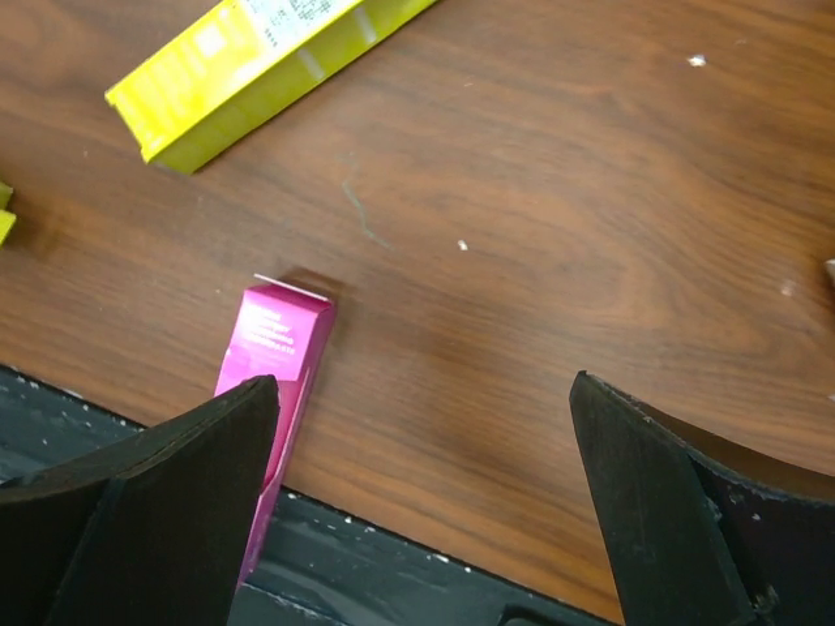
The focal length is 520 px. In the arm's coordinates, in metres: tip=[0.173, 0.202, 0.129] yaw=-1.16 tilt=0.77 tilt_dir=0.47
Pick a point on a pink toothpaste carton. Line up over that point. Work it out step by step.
Pink toothpaste carton: at (285, 322)
Going straight down, the gripper lands at: (439, 329)
Offset right in the image ≈ -0.071 m
Offset up in the image ≈ 0.008 m
Image right, in the arm's axes = (cos(yaw), sin(yaw)) = (cos(-1.16), sin(-1.16)) = (0.399, -0.917)
Image up, in the arm's axes = (-sin(yaw), cos(yaw)) = (0.917, 0.399)
Move = offset right · image right + offset up · image up = -0.071 · (0.399, -0.917) + 0.008 · (0.917, 0.399) = (-0.021, 0.068) m
Target = tip + move = (0.173, 0.202) + (-0.021, 0.068) = (0.152, 0.270) m
Distance to move = √((-0.021)² + 0.068²) = 0.071 m
Lined up before moving (within 0.02 m)? 0.071 ≥ 0.02, so no
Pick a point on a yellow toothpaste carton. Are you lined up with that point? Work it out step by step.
Yellow toothpaste carton: at (253, 55)
Going straight down, the gripper lands at: (439, 329)
Offset right in the image ≈ -0.078 m
Offset up in the image ≈ 0.123 m
Image right, in the arm's axes = (cos(yaw), sin(yaw)) = (cos(-1.16), sin(-1.16)) = (0.399, -0.917)
Image up, in the arm's axes = (-sin(yaw), cos(yaw)) = (0.917, 0.399)
Move = offset right · image right + offset up · image up = -0.078 · (0.399, -0.917) + 0.123 · (0.917, 0.399) = (0.082, 0.121) m
Target = tip + move = (0.173, 0.202) + (0.082, 0.121) = (0.255, 0.323) m
Distance to move = √(0.082² + 0.121²) = 0.146 m
Lined up (within 0.02 m)? 0.146 ≥ 0.02, so no
